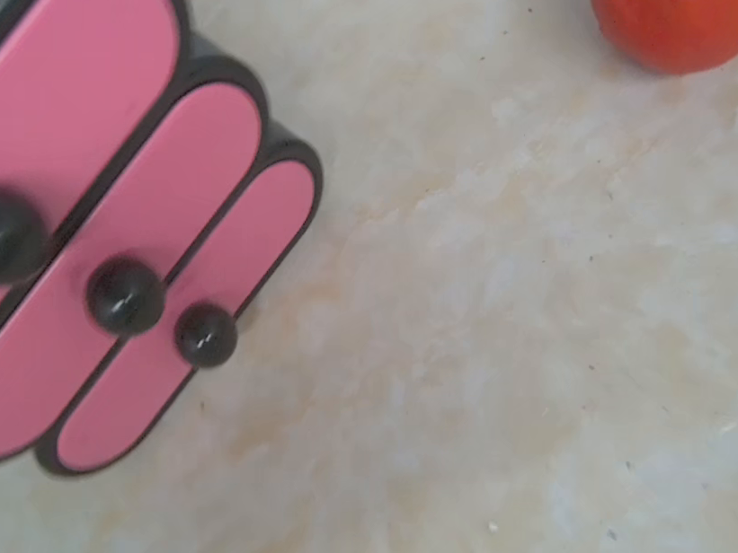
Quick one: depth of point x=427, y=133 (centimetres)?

Point x=427, y=133 sits about 30.9 centimetres away.

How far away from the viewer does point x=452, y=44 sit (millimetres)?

319 millimetres, roughly.

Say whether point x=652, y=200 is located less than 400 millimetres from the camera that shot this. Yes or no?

yes

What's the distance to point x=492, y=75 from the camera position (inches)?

Around 12.1 inches.

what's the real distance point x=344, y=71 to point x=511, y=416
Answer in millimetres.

195 millimetres

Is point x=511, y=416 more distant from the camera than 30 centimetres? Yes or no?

no

